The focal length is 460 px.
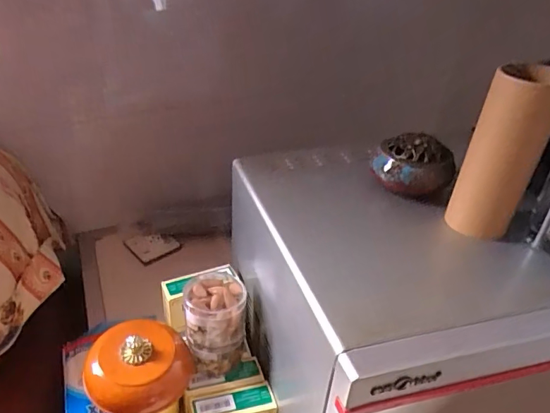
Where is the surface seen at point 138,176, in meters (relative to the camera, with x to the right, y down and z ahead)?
(-0.394, -0.087, 1.296)

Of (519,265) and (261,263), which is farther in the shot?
(261,263)

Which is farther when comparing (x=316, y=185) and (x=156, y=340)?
(x=316, y=185)

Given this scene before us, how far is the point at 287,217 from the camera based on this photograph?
0.621m

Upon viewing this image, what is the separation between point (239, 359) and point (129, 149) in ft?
2.710

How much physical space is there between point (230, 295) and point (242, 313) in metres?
0.026

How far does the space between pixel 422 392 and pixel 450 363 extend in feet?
0.111

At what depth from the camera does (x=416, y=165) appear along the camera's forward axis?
1.751ft

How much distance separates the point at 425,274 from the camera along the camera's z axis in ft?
1.872

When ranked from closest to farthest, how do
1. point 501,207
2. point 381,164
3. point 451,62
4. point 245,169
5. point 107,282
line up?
point 501,207 → point 381,164 → point 245,169 → point 451,62 → point 107,282

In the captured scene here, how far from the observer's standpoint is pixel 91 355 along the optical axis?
52.9 cm

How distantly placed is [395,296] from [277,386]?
188mm

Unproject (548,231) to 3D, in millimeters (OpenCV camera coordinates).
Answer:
(262, 25, 477)

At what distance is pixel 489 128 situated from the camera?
454mm

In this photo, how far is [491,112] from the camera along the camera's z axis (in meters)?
0.448

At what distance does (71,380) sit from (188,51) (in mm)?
659

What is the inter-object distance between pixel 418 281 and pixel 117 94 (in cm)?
87.7

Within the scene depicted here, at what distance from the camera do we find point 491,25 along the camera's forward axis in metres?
0.802

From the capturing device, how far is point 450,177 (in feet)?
1.760

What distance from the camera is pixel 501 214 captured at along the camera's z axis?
0.491 meters

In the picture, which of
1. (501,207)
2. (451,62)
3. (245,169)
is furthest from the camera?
(451,62)

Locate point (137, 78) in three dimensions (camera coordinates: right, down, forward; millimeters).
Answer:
(-317, -293, 1039)
